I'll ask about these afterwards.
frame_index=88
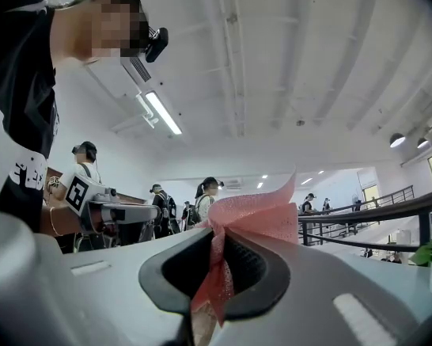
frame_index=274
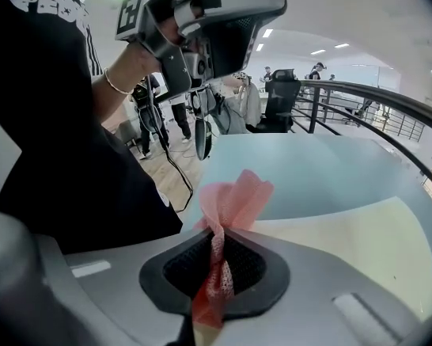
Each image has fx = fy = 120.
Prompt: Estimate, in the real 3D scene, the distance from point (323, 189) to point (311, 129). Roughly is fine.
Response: approx. 1.4 m

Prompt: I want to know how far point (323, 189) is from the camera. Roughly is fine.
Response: approx. 0.2 m

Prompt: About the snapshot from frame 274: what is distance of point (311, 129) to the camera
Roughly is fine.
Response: approx. 1.1 m

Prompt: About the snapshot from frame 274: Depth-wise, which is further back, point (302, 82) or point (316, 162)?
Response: point (302, 82)

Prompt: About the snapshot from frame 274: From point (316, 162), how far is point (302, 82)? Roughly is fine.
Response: approx. 1.5 m

